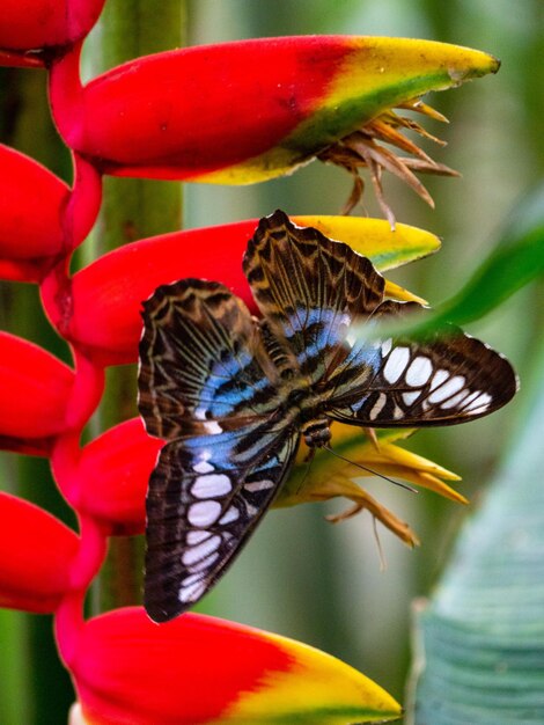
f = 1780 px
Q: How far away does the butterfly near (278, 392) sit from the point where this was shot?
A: 38.1cm
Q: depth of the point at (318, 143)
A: 36.4cm
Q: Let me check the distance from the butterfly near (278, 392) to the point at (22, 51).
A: 8.9cm
